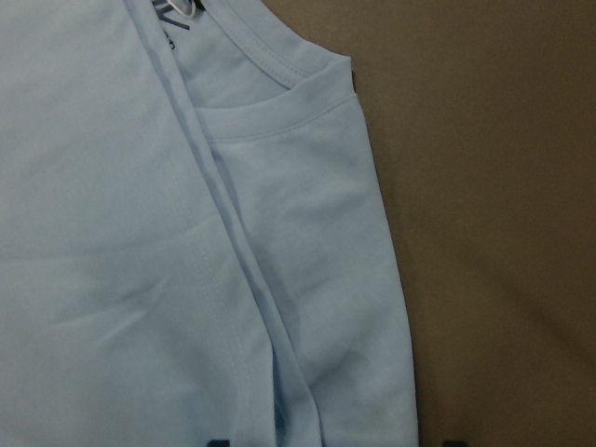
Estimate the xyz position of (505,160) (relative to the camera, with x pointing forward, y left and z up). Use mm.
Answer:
(176, -84, 25)

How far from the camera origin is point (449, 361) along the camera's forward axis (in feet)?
0.529

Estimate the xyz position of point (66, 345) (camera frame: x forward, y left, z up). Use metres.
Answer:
(0.191, 0.103, -0.055)

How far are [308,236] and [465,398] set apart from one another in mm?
85

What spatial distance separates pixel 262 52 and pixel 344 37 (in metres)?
0.040

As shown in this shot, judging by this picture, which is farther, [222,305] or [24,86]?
[24,86]

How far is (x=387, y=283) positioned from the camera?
0.172 m

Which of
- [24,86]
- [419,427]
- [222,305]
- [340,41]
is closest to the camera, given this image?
[419,427]

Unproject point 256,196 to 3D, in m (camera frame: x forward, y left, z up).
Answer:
(0.191, 0.019, 0.011)

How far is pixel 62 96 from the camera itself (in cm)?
22.6

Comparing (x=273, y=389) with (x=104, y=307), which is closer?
(x=273, y=389)

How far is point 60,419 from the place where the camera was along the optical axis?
183 millimetres

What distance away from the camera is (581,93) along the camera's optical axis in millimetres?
176

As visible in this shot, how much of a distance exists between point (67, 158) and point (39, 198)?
0.94 inches

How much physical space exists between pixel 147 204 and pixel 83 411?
9.2 centimetres

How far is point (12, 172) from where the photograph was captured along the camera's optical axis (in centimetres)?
22.0

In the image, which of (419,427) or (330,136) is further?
(330,136)

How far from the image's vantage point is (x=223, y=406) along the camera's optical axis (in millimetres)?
171

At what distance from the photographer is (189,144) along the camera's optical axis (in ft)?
0.668

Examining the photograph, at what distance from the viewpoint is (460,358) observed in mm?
161

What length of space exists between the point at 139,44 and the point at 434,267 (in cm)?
18.4

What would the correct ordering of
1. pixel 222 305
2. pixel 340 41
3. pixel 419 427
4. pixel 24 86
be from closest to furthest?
pixel 419 427
pixel 222 305
pixel 340 41
pixel 24 86

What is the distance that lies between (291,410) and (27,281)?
13.8 centimetres
